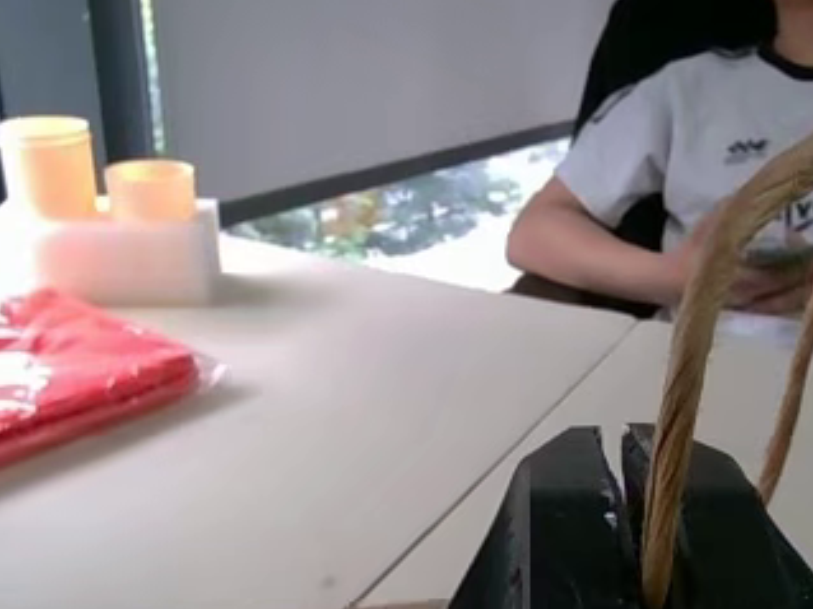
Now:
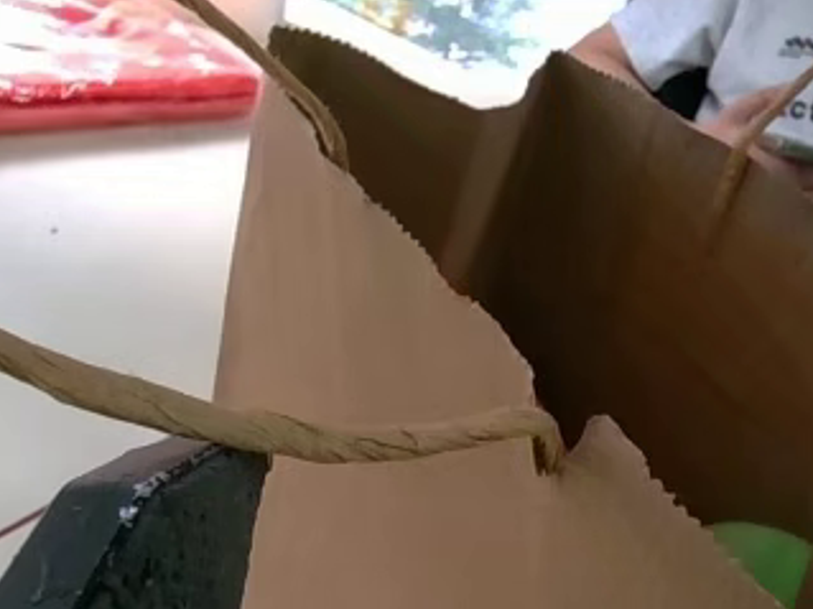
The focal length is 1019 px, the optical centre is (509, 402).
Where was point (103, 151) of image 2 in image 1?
[40, 481]
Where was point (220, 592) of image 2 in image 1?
on the gripper
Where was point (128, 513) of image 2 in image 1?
on the gripper
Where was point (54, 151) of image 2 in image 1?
out of view
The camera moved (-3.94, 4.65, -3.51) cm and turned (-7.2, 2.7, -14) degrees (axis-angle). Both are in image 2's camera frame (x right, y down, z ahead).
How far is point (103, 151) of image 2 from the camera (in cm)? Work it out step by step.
Same point in image 1: (40, 481)
Lens distortion: small
With the camera's turn undone = (40, 481) rotated by (7.2, -2.7, 14) degrees = (-11, 229)
Parallax in x = -11 - 103 = -114 px
Pixels from centre = -11 - 509 = -520 px
Depth = (focal length · move right - pixels from centre · move ahead) / parallax = (1019 · (-3.94) - (-520) · (-3.51)) / (-114) = (-4014.86 - 1825.2) / (-114) = -5840.06 / (-114) = 51.2 cm
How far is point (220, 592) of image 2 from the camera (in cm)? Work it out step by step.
Same point in image 1: it moves with the camera, so can't triangulate
Estimated depth ≈ 8.5 cm
